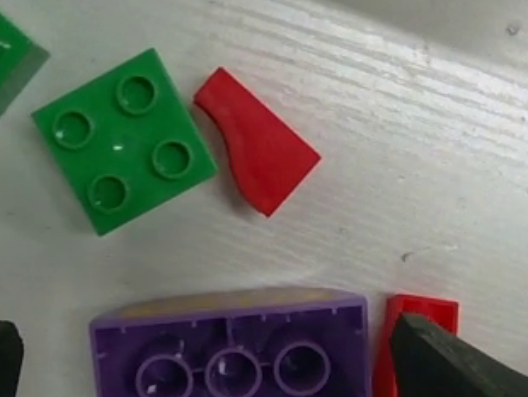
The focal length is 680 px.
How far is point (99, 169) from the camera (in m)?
0.151
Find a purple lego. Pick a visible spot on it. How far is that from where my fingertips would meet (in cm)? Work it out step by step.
Where the fingertips would meet: pixel (204, 332), depth ≈ 14.9 cm
Purple lego: pixel (234, 367), depth ≈ 15.9 cm
Forward = object depth − fingertip depth = 15.9 − 14.9 = 1.0 cm
Right of the fingertips ≈ 0.7 cm
Down from the fingertips ≈ 0.9 cm
Distance = √(forward² + right² + down²) = √(1.0² + 0.7² + 0.9²) = 1.5 cm
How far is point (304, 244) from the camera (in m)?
0.175
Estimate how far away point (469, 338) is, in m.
0.180
